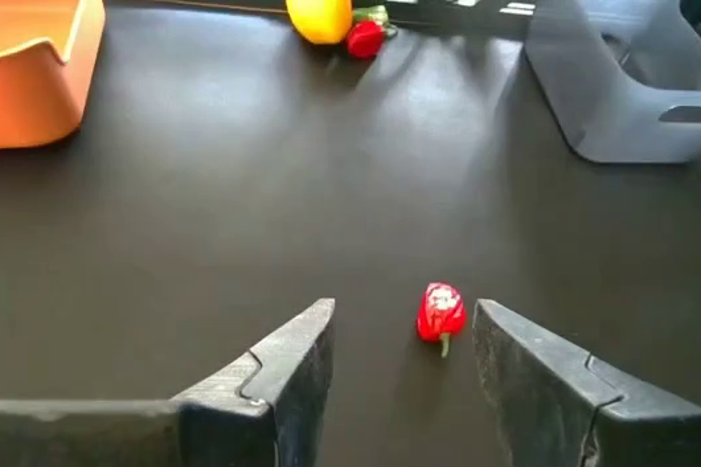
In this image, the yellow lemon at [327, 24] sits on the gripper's left.
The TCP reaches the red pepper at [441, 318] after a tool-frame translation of 3.0 centimeters right, 6.9 centimeters down and 11.9 centimeters forward.
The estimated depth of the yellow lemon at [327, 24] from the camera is 37.9 centimeters.
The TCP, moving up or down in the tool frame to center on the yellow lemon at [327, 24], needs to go 10.8 centimeters up.
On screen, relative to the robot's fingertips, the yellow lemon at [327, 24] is higher.
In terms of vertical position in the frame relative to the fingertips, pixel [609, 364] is further down.
